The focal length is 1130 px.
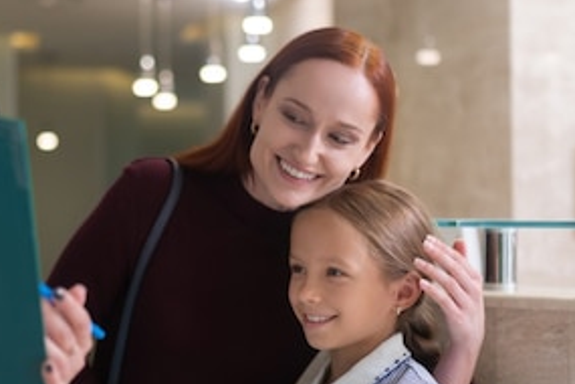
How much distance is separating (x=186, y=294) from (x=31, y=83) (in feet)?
45.6

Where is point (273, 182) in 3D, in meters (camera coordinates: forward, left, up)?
(1.72, 0.02, 0.01)

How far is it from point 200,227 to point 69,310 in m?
0.71

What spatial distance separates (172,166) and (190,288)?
199mm

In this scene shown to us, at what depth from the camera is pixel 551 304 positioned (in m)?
1.86

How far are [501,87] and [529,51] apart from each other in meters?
0.18

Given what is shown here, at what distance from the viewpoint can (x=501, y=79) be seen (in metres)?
4.53

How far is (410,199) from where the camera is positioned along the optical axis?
1.75 meters

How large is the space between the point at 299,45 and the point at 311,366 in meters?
0.56

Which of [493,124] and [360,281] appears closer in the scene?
[360,281]

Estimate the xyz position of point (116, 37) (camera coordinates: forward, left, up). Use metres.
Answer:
(12.74, 1.96, 1.76)

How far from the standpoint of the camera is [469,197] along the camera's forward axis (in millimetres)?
4795

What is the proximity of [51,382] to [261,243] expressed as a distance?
785 mm

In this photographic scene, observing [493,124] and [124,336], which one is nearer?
[124,336]

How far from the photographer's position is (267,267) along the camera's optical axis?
5.89ft

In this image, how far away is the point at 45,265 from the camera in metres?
14.0

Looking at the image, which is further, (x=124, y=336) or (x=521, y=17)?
(x=521, y=17)

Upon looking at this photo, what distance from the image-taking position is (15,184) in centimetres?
100

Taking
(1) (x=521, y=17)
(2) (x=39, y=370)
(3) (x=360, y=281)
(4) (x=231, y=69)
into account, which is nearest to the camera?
(2) (x=39, y=370)

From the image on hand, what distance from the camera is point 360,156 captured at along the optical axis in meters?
1.74

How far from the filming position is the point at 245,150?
1.83m

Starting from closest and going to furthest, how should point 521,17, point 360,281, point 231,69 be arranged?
point 360,281 < point 521,17 < point 231,69

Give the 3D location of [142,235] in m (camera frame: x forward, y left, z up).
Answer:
(1.74, 0.23, -0.07)
